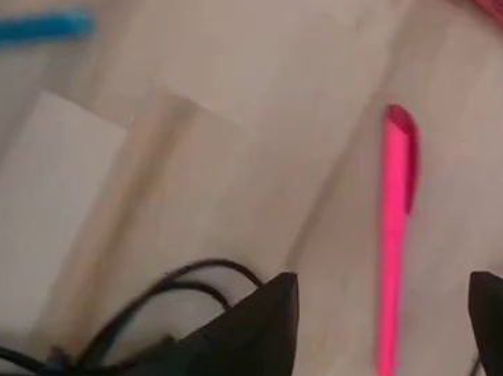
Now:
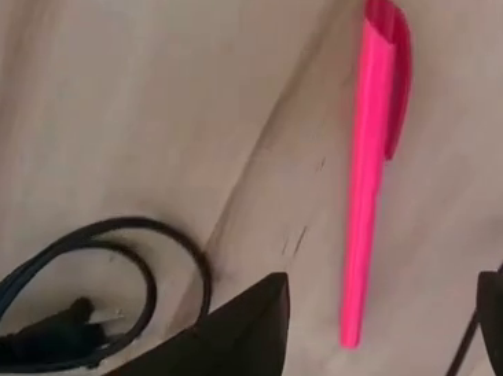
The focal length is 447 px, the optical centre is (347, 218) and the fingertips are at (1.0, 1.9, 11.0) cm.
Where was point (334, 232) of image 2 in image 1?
[370, 277]
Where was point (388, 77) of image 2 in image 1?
[405, 156]
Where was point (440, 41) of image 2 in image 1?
[436, 135]
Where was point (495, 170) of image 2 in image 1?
[484, 224]
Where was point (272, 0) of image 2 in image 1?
[329, 111]
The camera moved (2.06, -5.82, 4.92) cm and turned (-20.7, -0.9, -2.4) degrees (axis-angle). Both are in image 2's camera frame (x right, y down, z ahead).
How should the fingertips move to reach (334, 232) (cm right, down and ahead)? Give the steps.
In image 1: (370, 277)
Lens distortion: small
With the camera's turn undone = (370, 277) rotated by (20.7, 0.9, 2.4) degrees = (379, 114)
Disparity in y = 114 - 232 = -118 px
Pixels from centre = 114 - 218 = -104 px
Depth = (focal length × move down - pixels from centre × move ahead) / disparity = (447 × (-5.82) - (-104) × 4.92) / (-118) = (-2601.54 - (-511.68)) / (-118) = -2089.86 / (-118) = 17.7 cm
Right of the camera = (x - centre x) × depth / focal length = (334 - 347) × 17.7 / 447 = -0.5 cm
Down from the camera = (y - centre y) × depth / focal length = (232 - 218) × 17.7 / 447 = 0.6 cm
Offset = (right, down, depth) - fingertips = (-0.5, 0.6, 17.7) - (1.0, 1.9, 11.0) = (-1.5, -1.3, 6.7) cm
Between the fingers? no
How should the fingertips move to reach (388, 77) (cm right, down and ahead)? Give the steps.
In image 1: (405, 156)
Lens distortion: small
With the camera's turn undone = (405, 156) rotated by (20.7, 0.9, 2.4) degrees = (427, -23)
Disparity in y = -23 - 77 = -100 px
Pixels from centre = -23 - 218 = -241 px
Depth = (focal length × move down - pixels from centre × move ahead) / disparity = (447 × (-5.82) - (-241) × 4.92) / (-100) = (-2601.54 - (-1185.72)) / (-100) = -1415.82 / (-100) = 14.2 cm
Right of the camera = (x - centre x) × depth / focal length = (388 - 347) × 14.2 / 447 = 1.3 cm
Down from the camera = (y - centre y) × depth / focal length = (77 - 218) × 14.2 / 447 = -4.5 cm
Offset = (right, down, depth) - fingertips = (1.3, -4.5, 14.2) - (1.0, 1.9, 11.0) = (0.3, -6.4, 3.2) cm
Between the fingers? no
